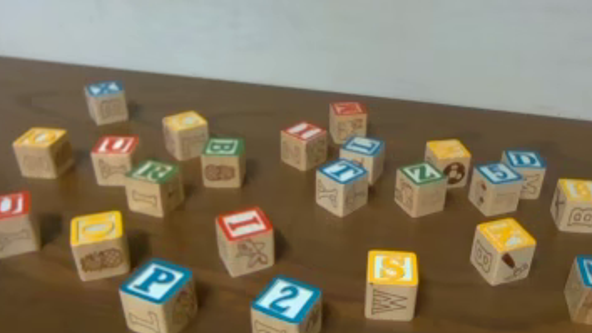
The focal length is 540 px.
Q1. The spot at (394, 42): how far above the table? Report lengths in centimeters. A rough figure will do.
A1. around 6 cm

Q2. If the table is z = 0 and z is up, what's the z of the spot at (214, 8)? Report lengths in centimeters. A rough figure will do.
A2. around 8 cm

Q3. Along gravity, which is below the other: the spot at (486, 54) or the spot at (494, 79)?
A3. the spot at (494, 79)

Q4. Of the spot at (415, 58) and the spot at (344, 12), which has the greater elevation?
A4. the spot at (344, 12)

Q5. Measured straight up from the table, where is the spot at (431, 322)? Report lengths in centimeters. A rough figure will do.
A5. around 0 cm

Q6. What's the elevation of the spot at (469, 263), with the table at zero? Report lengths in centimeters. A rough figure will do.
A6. around 0 cm

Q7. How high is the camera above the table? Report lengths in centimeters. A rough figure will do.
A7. around 24 cm

